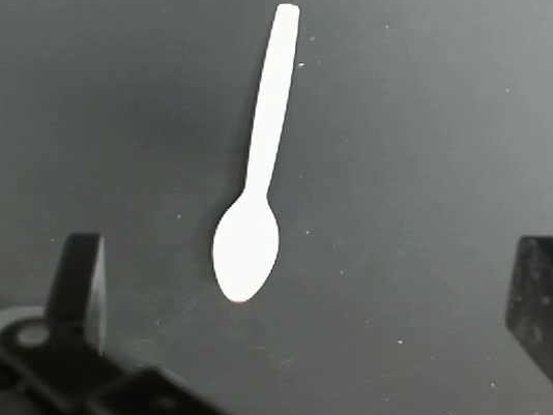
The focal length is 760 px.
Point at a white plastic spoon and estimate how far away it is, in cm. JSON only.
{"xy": [263, 153], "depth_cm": 37.2}
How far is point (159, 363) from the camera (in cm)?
41.4
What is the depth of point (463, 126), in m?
0.370
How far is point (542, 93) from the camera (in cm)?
36.4
